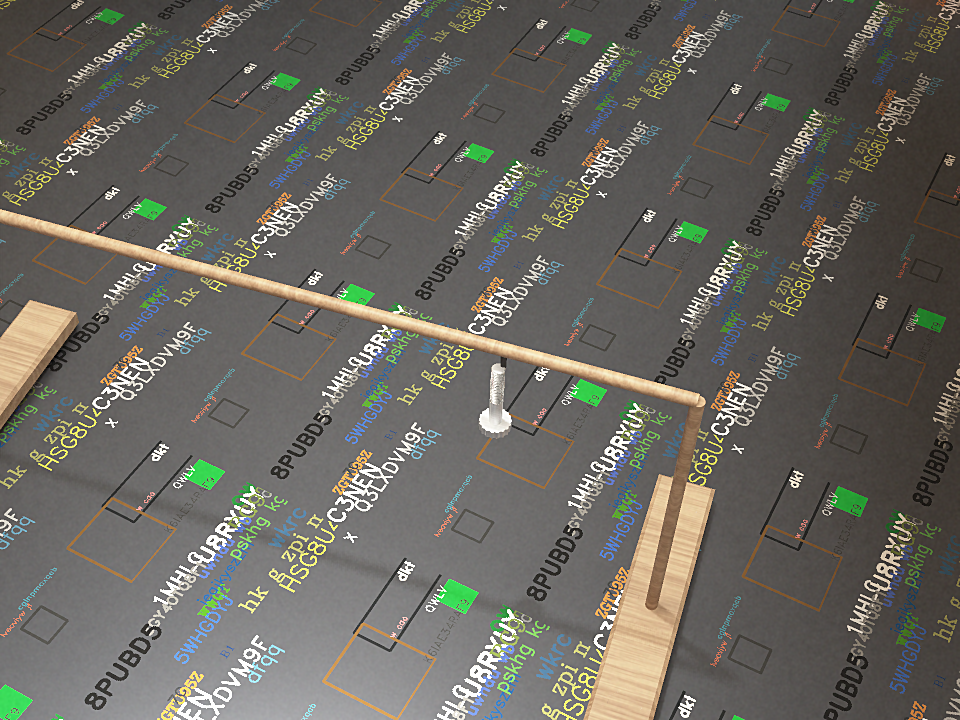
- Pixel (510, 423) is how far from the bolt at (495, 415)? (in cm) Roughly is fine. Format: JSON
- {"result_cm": 1}
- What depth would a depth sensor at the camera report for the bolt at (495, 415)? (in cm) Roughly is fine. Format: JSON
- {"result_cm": 59}
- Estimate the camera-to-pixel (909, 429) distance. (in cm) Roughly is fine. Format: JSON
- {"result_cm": 76}
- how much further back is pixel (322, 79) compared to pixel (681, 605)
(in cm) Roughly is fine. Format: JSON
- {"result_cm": 29}
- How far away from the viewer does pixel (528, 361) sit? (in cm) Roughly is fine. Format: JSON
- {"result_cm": 56}
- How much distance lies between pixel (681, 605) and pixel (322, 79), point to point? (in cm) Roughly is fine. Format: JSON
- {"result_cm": 47}
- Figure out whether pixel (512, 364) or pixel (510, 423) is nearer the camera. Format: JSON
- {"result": "pixel (510, 423)"}
